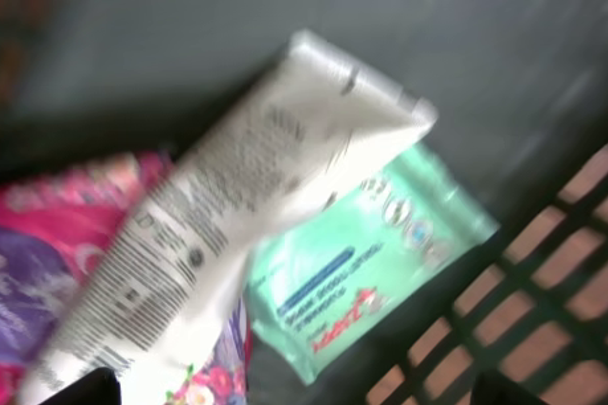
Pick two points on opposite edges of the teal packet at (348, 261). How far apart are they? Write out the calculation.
Physical size ≈ 12.8 cm
Endpoints: (259, 335), (450, 178)
Apparent size = √((450 - 259)² + (335 - 178)²) = 247 px
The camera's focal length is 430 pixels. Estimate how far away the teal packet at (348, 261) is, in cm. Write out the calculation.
Distance from the camera = focal length · physical size / apparent size = 430 · 12.8 / 247 = 22.3 cm
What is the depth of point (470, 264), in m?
0.227
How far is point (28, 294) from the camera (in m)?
0.180
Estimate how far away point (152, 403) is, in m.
0.164
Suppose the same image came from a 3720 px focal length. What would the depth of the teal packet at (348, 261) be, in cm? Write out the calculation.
Distance from the camera = focal length · physical size / apparent size = 3720 · 12.8 / 247 = 192.8 cm
